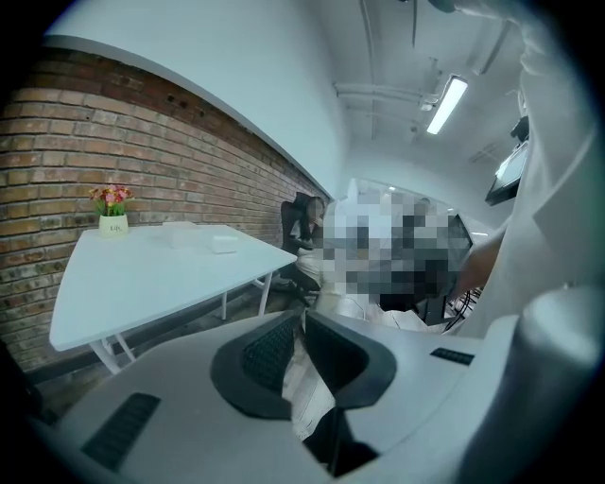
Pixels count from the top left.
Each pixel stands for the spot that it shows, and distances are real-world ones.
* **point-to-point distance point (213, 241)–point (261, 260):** 19 centimeters
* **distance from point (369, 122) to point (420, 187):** 166 centimeters
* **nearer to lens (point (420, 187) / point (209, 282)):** point (209, 282)
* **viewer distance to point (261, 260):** 54 centimeters
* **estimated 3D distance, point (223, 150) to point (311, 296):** 149 centimeters
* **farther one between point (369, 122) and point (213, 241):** point (369, 122)
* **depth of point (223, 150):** 73 centimeters
